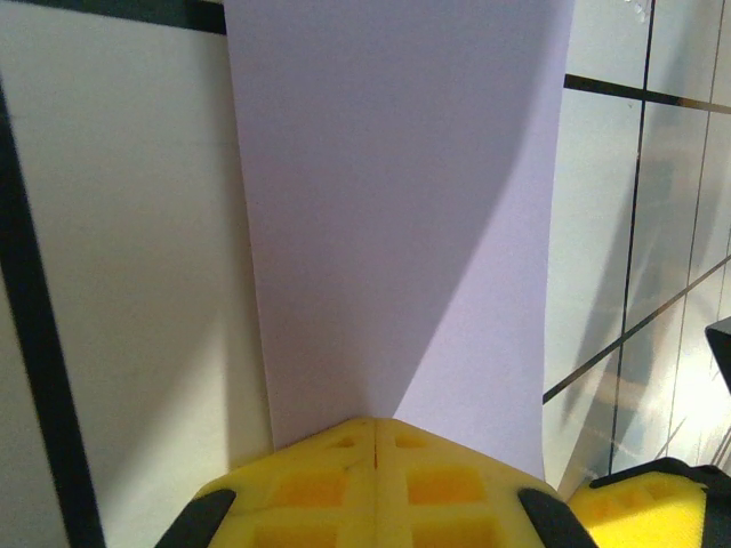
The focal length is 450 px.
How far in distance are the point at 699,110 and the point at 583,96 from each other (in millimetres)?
134

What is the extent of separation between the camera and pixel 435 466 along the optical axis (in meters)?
0.071

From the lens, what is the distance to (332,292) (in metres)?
0.084

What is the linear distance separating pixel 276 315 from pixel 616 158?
14.5 centimetres

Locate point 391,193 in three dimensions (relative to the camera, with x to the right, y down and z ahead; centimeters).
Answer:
(0.6, -1.6, 9.0)

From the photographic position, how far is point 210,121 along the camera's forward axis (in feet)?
0.211

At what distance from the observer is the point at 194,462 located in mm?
70

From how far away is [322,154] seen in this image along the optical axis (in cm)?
7.8

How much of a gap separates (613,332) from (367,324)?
142mm

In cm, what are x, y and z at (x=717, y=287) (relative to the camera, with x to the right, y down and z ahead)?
(25.1, 0.7, 31.6)

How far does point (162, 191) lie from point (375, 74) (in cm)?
4.4

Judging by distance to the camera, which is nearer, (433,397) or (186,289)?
(186,289)

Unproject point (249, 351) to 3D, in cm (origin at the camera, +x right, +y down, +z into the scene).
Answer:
(-1.9, 1.2, 7.4)

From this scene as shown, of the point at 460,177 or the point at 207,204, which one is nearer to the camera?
the point at 207,204

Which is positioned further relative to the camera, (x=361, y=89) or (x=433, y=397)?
(x=433, y=397)

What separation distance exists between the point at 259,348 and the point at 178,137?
0.114 feet

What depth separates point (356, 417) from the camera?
9.0 cm

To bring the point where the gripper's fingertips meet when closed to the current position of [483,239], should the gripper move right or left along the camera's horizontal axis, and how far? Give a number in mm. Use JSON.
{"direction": "right", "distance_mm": 29}

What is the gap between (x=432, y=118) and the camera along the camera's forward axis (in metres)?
0.095

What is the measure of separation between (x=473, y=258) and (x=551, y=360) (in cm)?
6.2

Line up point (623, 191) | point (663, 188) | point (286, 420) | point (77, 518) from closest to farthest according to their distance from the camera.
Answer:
point (77, 518), point (286, 420), point (623, 191), point (663, 188)

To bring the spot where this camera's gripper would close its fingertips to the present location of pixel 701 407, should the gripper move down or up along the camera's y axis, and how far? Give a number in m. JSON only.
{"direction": "down", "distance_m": 0.066}

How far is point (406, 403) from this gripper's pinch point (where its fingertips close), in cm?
1.3

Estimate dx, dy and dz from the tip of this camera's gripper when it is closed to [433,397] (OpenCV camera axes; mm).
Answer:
(16, -5, 16)

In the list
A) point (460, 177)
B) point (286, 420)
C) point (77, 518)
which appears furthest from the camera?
point (460, 177)

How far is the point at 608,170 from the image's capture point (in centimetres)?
15.9

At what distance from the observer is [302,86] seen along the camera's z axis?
0.239 feet
